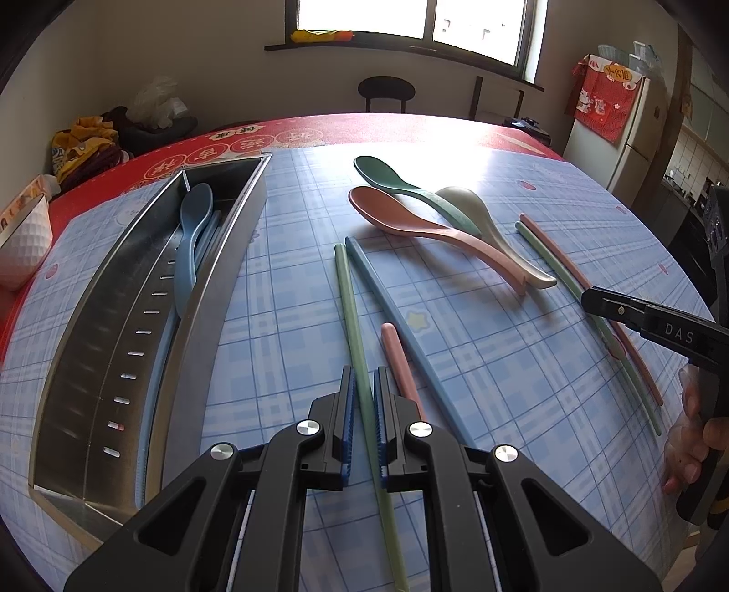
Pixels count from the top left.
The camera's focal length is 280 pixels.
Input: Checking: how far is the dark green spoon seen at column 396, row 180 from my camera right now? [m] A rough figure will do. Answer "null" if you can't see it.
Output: approximately 0.25 m
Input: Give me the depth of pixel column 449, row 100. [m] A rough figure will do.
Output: approximately 1.10 m
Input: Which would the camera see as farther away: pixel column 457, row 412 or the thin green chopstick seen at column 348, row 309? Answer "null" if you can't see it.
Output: the thin green chopstick seen at column 348, row 309
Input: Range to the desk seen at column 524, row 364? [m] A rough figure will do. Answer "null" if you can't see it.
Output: approximately 0.14 m
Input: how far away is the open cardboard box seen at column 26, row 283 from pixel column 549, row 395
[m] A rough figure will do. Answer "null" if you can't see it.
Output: null
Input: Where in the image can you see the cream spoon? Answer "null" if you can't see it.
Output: column 483, row 214
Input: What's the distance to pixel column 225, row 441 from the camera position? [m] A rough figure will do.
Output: approximately 0.11 m
